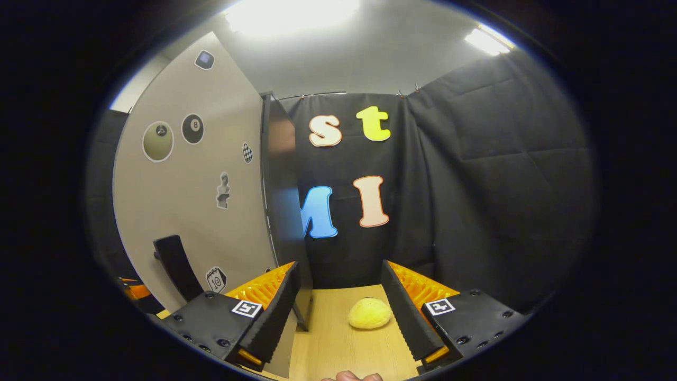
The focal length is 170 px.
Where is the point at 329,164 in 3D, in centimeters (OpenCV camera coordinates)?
(-5.2, -18.8, 90.3)

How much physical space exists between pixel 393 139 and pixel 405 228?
1.971 ft

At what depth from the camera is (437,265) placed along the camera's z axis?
0.71 metres

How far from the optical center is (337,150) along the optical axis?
3.014ft

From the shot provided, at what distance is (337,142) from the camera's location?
0.93 m

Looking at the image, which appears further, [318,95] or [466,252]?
[318,95]

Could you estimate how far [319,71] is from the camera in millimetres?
1074

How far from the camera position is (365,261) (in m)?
0.88

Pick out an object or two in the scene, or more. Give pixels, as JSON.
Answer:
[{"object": "dark bar handle", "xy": [176, 268]}]

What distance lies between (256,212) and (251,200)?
0.04 m

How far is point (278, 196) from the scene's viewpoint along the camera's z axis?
1.468 feet

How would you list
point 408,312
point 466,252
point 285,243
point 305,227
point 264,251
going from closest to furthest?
point 408,312 → point 264,251 → point 285,243 → point 466,252 → point 305,227

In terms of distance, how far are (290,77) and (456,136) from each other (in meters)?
1.37

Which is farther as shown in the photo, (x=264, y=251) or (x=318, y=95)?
(x=318, y=95)

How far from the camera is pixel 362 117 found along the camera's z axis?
962 millimetres

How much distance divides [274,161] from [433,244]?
0.86 metres

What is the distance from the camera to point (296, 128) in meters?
0.89

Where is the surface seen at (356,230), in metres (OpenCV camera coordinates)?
(0.091, 0.218, 0.886)
